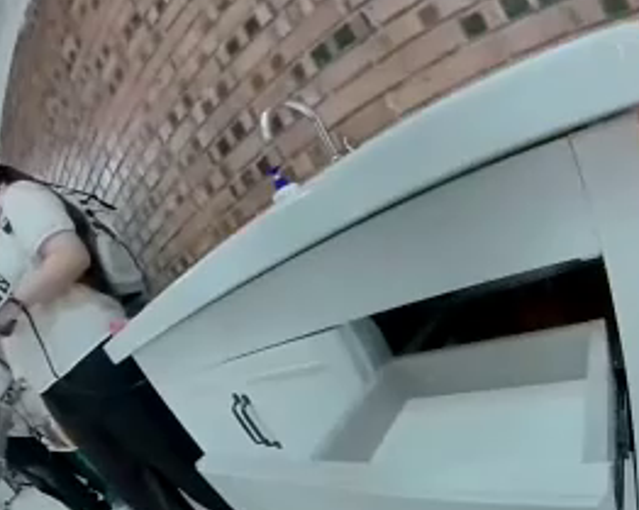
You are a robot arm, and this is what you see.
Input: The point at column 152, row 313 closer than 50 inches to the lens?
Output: yes
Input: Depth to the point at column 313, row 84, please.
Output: 36.2 inches
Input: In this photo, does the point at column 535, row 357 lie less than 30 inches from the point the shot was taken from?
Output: yes
